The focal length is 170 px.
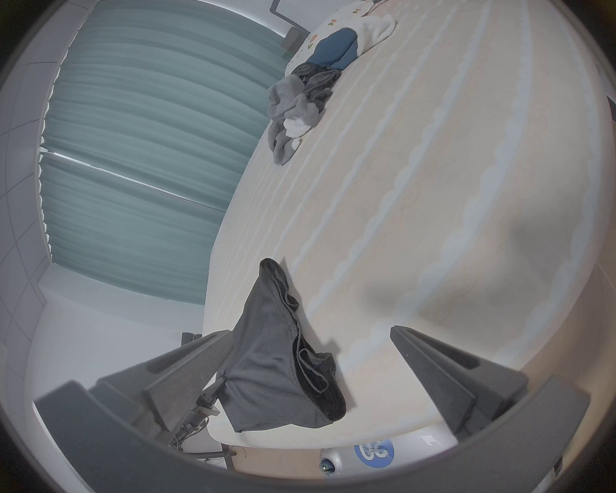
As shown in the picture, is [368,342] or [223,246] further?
[223,246]

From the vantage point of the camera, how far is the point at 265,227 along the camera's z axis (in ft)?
1.34

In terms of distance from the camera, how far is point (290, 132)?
408mm

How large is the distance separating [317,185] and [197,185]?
159.8 centimetres

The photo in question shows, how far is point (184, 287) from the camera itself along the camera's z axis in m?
2.03

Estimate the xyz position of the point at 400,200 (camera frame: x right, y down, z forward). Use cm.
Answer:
(8.4, -4.1, 14.4)

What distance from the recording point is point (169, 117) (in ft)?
3.13

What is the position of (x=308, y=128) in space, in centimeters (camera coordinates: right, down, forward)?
(0.0, -27.5, 35.9)

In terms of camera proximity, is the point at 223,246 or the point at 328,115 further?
the point at 223,246

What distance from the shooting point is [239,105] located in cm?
111.8

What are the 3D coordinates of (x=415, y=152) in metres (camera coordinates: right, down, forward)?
(0.103, -0.090, 0.138)

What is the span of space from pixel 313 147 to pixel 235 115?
135.6cm

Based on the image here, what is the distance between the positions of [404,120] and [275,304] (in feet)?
0.94

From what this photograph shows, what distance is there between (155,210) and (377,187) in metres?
2.00

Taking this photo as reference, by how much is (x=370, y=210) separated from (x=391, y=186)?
0.03m

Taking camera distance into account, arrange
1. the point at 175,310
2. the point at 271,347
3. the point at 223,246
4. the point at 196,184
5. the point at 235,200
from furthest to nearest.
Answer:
the point at 175,310
the point at 196,184
the point at 235,200
the point at 223,246
the point at 271,347

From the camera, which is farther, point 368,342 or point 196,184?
point 196,184

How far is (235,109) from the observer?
1.13 m

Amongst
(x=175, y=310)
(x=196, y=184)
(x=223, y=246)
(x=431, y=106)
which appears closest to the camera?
(x=431, y=106)

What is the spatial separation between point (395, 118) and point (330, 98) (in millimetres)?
262

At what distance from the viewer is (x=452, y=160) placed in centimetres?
10.7

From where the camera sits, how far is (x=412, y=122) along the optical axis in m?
0.14

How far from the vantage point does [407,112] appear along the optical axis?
0.498 ft
